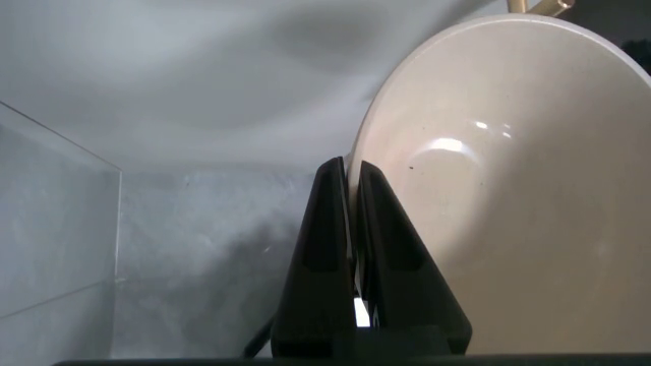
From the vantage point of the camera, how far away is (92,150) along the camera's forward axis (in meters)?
0.49

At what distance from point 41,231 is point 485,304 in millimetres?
553

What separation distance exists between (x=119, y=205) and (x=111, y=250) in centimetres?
10.0

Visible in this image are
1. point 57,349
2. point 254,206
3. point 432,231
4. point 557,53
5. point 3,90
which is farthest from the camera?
point 254,206

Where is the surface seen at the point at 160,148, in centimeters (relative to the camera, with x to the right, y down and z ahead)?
(-25.1, -6.0, 49.9)

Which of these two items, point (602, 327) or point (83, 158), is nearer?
point (602, 327)

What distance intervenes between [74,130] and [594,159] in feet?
1.65

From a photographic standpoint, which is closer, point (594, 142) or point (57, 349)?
point (594, 142)

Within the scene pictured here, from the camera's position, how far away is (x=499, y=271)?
182mm

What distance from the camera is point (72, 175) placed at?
52.9 cm

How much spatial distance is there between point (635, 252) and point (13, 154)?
0.57m

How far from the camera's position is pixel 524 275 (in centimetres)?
17.8

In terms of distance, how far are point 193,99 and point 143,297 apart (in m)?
0.59

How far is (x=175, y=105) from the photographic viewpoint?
0.34 m

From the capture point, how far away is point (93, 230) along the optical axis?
61.2 centimetres

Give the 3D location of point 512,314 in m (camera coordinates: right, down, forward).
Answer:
(0.096, 0.065, 0.169)

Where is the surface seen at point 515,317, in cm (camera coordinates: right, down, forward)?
(9.6, 6.6, 16.7)

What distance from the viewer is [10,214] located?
1.283 ft

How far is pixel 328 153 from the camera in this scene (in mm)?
569

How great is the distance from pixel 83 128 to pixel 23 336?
28.9 centimetres

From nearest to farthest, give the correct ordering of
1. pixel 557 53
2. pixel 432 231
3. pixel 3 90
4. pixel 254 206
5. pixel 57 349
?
pixel 557 53, pixel 432 231, pixel 3 90, pixel 57 349, pixel 254 206

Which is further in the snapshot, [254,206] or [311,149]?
[254,206]

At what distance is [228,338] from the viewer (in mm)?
765
